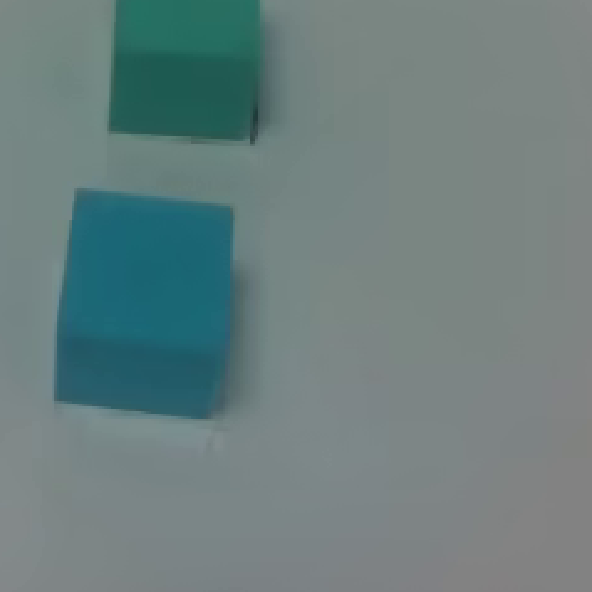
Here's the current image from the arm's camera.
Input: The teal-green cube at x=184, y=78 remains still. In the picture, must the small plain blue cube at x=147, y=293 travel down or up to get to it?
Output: Up
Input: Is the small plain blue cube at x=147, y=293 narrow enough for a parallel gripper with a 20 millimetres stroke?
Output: No
